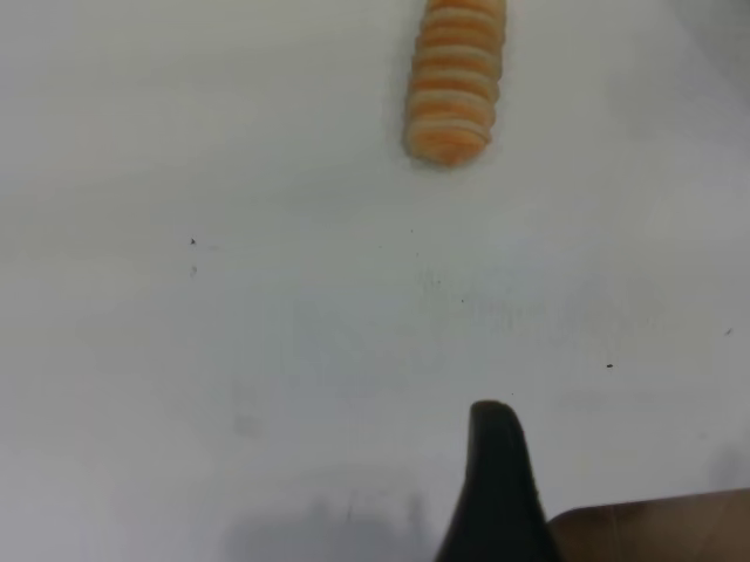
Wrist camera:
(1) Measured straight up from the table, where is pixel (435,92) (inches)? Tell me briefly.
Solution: It's 1.6 inches up.
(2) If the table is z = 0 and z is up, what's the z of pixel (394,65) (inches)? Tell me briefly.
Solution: It's 0.0 inches up.
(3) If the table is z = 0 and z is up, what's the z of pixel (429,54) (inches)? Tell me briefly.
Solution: Its height is 1.5 inches.
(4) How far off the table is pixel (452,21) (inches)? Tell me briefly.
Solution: Its height is 1.7 inches.
